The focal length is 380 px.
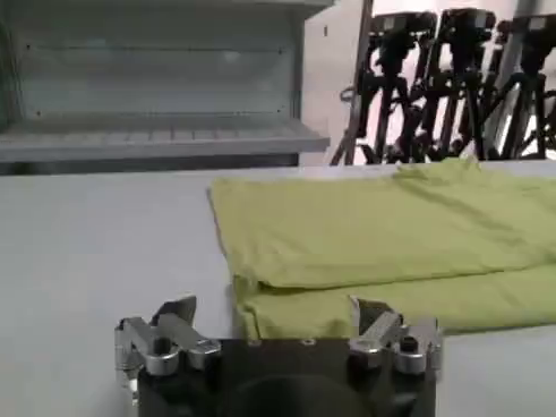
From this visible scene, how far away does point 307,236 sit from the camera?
0.362m

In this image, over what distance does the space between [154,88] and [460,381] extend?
3.988ft

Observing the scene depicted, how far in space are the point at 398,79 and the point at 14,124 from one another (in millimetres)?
1161

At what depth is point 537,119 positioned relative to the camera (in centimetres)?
138.7

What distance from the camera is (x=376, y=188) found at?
49.9 cm

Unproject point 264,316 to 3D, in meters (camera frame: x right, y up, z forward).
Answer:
(-0.009, -0.072, 0.247)

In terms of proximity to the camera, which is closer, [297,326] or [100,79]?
[297,326]

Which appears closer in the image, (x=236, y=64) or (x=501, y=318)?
(x=501, y=318)

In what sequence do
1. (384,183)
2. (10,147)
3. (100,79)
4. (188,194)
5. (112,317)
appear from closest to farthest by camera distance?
(112,317)
(188,194)
(384,183)
(10,147)
(100,79)

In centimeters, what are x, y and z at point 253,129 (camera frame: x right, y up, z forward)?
(-7.5, 23.1, 110.1)

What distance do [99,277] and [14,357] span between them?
0.085 metres

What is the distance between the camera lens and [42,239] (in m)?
0.327

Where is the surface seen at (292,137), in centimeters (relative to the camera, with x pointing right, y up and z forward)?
(3.8, 19.3, 103.0)

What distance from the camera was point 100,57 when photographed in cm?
112.7

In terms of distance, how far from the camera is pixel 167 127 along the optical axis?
1.084m

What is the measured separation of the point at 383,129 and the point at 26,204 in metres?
1.019

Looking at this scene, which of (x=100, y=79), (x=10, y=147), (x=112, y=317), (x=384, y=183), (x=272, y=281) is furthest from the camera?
(x=100, y=79)

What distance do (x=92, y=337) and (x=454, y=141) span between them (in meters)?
1.488

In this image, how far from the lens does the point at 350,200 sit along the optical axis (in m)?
0.459

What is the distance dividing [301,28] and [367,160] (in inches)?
19.22

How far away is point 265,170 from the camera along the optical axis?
21.92 inches

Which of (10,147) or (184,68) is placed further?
(184,68)

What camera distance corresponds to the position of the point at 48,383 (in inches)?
7.37
